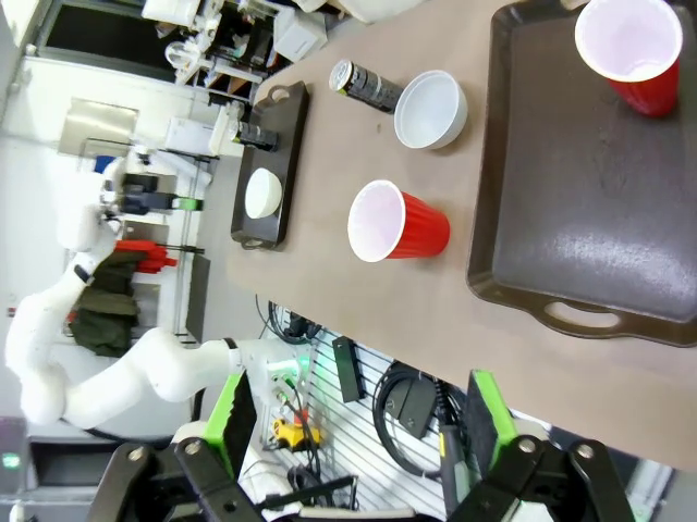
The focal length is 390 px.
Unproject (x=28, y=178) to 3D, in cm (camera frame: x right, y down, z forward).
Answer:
(-317.2, -89.7, 291.7)

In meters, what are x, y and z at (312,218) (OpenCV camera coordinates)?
(-0.074, -0.101, 0.772)

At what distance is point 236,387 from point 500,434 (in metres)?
0.081

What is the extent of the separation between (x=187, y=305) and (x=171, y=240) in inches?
31.11

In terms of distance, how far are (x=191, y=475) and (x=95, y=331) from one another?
4.577m

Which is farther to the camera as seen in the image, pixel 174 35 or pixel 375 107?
pixel 174 35

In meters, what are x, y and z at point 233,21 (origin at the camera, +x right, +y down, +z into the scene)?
(-0.834, -1.786, 2.368)

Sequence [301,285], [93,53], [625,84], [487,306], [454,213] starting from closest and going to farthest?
[625,84] → [487,306] → [454,213] → [301,285] → [93,53]

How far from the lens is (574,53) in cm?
36.3

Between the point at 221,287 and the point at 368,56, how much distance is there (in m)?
3.213

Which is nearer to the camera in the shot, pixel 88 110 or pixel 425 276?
pixel 425 276

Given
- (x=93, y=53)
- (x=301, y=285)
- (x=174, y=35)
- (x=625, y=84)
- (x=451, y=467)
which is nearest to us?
(x=625, y=84)

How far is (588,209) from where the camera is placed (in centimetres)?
35.9

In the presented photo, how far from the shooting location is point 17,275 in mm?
3059

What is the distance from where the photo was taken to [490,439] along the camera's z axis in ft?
0.346

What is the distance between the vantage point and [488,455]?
0.344 feet

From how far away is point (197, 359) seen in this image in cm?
88.2

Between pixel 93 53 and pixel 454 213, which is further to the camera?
pixel 93 53

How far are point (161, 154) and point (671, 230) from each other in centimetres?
417.2

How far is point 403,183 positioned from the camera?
58.3 centimetres

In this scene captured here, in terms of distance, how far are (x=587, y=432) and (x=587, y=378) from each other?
0.190 feet

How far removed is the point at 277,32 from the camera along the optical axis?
2263 mm

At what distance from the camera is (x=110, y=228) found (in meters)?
0.760
